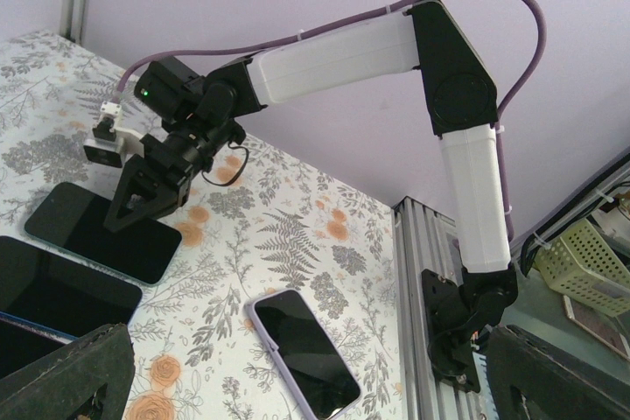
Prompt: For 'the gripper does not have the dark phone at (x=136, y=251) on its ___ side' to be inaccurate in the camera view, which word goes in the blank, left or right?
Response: left

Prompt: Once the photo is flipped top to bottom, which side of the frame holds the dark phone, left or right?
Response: left

